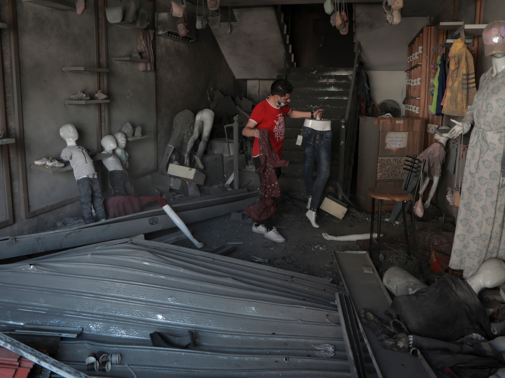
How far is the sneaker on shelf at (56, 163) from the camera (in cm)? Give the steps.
Edge pixels: (47, 161), (65, 166)
Actual size parallel to the image plane: about 19.5 cm
Size in the image = sqrt((65 - 47)^2 + (166 - 161)^2) = 19 px
Focal length: about 410 px
Distance = focal length * actual size / size in the image = 410 * 19.5 / 19 = 420.8 cm
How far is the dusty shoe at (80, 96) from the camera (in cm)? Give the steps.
Edge pixels: (69, 98), (90, 98)
Actual size parallel to the image plane: about 24.5 cm
Size in the image = 90 - 69 = 21 px
Distance = focal length * actual size / size in the image = 410 * 24.5 / 21 = 478.3 cm
